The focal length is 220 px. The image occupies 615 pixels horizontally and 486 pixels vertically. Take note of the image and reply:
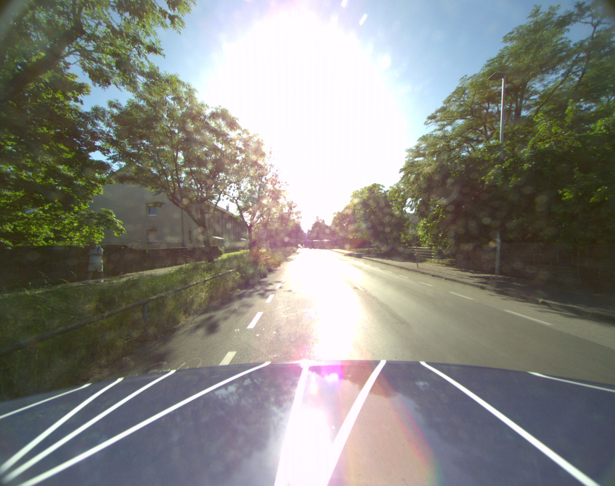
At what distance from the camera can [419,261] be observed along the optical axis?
17353 mm

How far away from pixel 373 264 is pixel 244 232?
41.8m

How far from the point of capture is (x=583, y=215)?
20.9 feet

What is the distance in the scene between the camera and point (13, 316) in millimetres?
3628

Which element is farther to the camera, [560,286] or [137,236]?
[137,236]

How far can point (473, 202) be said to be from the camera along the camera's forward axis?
11.0m

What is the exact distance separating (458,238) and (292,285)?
8.29 m

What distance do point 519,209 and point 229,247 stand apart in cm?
3961

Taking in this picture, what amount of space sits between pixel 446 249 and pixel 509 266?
422cm

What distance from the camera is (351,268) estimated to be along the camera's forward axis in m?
14.8

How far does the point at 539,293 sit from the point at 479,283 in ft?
6.35

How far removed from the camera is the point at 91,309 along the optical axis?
4.28 metres

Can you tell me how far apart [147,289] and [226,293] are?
2254 mm

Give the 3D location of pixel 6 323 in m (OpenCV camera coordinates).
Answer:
(-4.28, 1.15, 3.16)

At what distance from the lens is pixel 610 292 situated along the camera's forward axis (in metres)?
6.32

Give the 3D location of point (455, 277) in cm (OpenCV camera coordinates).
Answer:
(700, 163, 1056)

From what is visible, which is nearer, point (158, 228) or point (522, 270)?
point (522, 270)

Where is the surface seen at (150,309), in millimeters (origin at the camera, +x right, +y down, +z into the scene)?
(-3017, 1276, 4267)

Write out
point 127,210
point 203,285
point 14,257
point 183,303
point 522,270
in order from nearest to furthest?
point 183,303
point 203,285
point 14,257
point 522,270
point 127,210

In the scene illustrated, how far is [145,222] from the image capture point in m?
23.0

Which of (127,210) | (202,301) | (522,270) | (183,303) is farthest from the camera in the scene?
(127,210)

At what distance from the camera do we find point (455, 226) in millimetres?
10995

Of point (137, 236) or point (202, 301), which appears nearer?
point (202, 301)
